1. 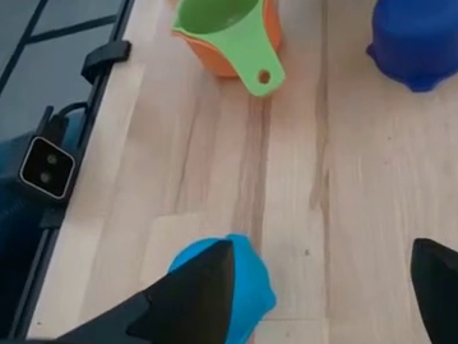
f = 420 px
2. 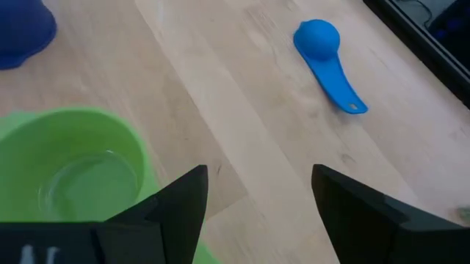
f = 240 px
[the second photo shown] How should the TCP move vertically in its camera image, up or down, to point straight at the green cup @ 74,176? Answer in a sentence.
To point straight at the green cup @ 74,176, the robot's hand shifts in its camera picture down.

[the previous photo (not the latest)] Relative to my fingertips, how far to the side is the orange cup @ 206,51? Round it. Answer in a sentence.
To line the gripper up with the orange cup @ 206,51, it needs to move 3 inches to the left.

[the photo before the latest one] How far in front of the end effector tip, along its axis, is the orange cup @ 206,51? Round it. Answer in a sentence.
The remaining forward travel before the fingers are even with the orange cup @ 206,51 is 10 inches.

